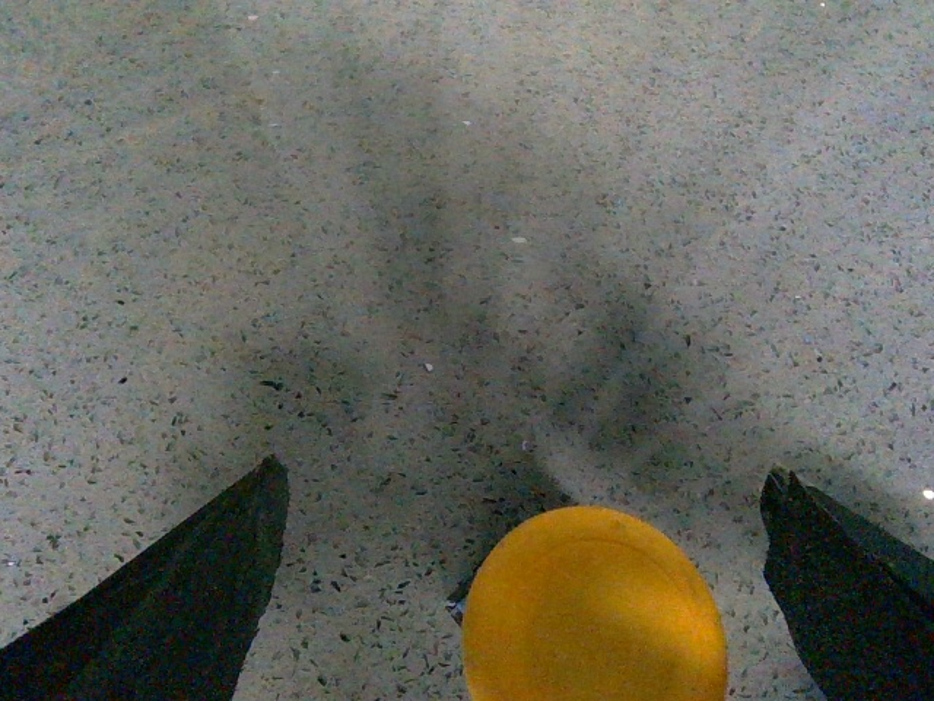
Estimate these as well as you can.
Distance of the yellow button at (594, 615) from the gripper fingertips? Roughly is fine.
3 centimeters.

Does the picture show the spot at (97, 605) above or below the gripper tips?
Below.

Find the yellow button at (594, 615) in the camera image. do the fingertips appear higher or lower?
Higher.

